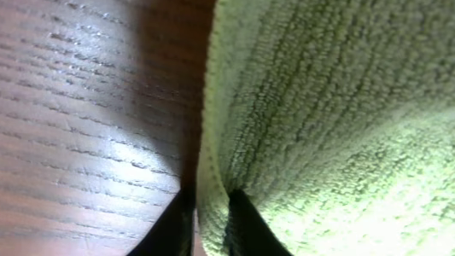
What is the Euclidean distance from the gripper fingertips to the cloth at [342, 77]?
5.9 centimetres
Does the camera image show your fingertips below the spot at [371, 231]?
no
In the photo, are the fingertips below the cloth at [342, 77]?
yes
